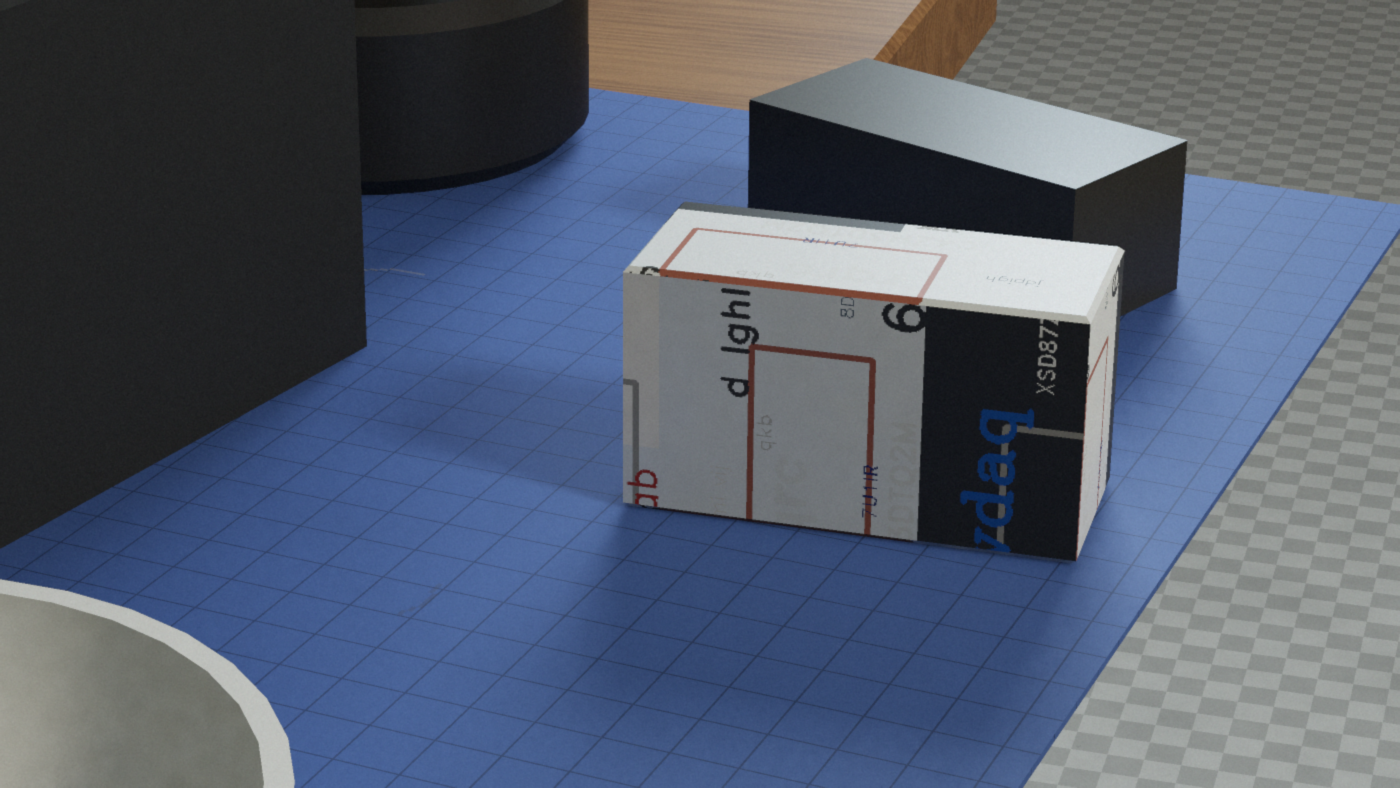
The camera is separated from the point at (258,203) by 475 millimeters.
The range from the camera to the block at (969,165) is 514 millimeters.
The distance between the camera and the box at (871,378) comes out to 435 millimeters.
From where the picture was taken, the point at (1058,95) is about 3056 millimeters away.
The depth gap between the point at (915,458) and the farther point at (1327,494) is 1790 millimeters.
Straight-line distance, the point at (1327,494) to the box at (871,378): 1842 millimeters.
